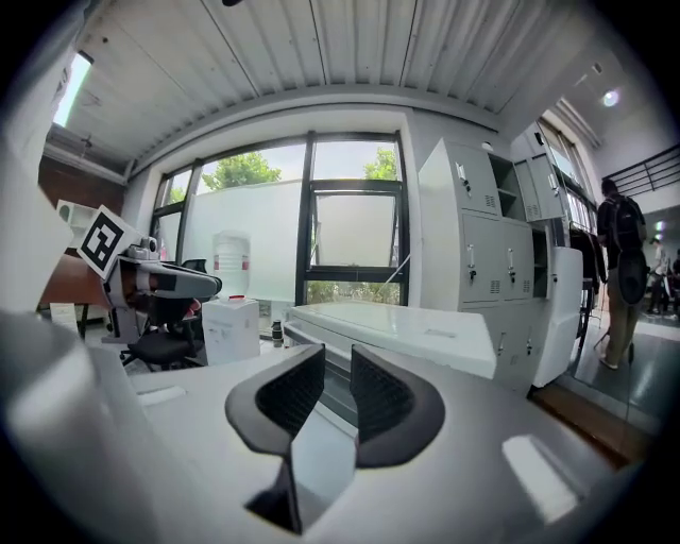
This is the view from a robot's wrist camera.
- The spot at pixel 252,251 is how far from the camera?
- 1.50 meters
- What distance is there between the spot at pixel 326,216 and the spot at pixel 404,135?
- 1.09 meters
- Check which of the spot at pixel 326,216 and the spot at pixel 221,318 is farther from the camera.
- the spot at pixel 326,216
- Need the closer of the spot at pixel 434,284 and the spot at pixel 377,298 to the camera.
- the spot at pixel 434,284
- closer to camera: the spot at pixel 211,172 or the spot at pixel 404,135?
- the spot at pixel 404,135
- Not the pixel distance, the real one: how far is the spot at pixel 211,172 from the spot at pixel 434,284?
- 2.63 meters
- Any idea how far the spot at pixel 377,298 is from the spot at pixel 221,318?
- 1.21 meters
